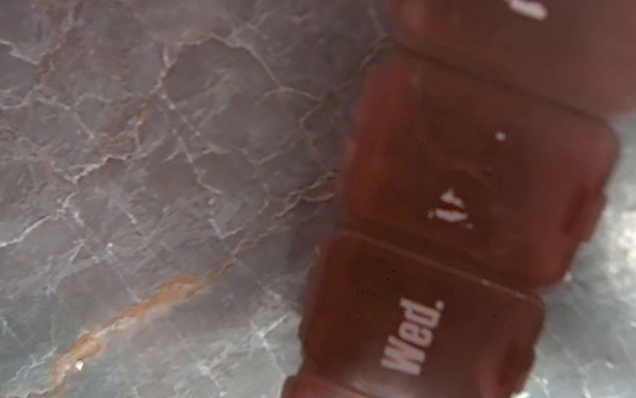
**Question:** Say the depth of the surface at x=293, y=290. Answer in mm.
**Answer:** Estimated at 123 millimetres.

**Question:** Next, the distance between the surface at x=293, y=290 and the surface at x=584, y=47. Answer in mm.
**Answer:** About 79 millimetres.

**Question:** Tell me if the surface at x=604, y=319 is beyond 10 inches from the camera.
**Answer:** no

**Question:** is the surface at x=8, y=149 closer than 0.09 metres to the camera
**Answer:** no

